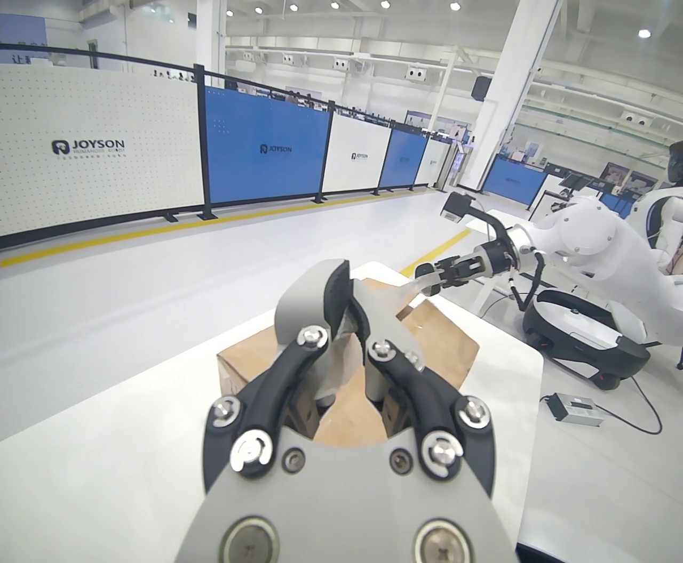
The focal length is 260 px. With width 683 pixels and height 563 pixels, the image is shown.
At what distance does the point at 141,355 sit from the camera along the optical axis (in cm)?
107.3

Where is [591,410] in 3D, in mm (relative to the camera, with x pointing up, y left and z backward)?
(-711, -1324, -1292)

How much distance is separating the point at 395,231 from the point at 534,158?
4867 millimetres

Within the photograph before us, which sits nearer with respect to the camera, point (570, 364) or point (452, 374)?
point (452, 374)

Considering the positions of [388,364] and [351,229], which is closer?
[388,364]

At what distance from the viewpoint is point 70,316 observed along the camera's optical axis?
44.94 inches

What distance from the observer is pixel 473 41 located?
4639 millimetres

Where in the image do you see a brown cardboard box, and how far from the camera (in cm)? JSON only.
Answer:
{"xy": [438, 341], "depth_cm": 38.2}

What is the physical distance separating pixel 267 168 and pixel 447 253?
208.5cm

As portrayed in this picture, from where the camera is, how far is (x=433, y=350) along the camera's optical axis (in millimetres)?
366

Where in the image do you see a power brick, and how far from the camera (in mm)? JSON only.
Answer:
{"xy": [573, 410], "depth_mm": 1267}

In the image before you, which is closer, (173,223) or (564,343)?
(564,343)

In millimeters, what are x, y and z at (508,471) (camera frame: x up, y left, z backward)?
(-323, -268, -409)

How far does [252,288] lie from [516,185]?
627.9 cm

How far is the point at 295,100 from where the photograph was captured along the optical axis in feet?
8.273

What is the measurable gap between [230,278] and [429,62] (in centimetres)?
634.6

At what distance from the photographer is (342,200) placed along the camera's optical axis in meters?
3.557

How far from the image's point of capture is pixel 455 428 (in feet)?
0.223

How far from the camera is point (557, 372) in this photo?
1598mm
